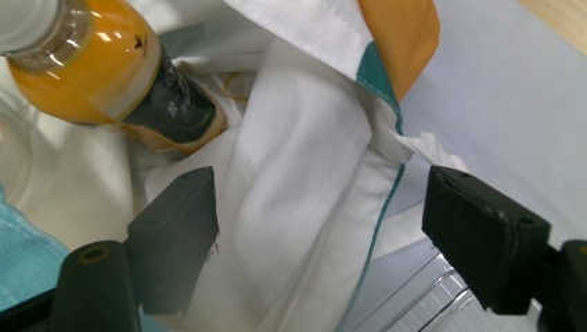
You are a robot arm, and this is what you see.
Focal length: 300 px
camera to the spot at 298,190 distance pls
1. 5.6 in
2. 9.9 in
1

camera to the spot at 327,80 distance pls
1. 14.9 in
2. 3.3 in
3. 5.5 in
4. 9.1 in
3

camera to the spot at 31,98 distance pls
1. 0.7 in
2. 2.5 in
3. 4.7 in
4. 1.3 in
3

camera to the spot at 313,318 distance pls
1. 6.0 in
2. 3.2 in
1

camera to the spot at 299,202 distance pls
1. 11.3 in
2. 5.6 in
2

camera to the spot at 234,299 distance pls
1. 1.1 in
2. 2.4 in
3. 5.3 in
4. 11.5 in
3

